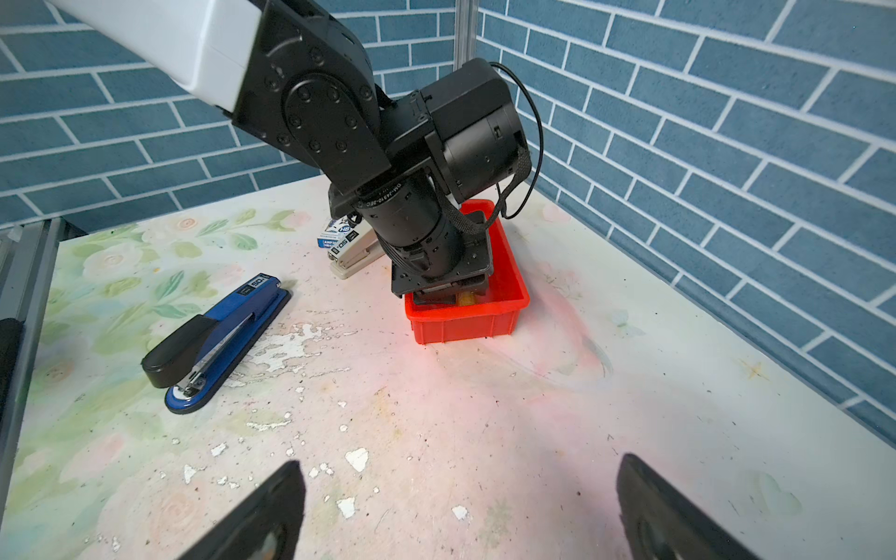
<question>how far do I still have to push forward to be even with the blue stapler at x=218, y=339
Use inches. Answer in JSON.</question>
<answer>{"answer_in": 8.0}</answer>
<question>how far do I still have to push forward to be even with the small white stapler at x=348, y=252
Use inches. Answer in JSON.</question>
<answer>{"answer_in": 13.2}</answer>
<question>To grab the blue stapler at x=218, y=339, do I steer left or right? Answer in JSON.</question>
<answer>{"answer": "left"}</answer>
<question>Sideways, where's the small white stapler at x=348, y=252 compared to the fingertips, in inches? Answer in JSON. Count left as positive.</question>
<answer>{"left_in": 5.3}</answer>
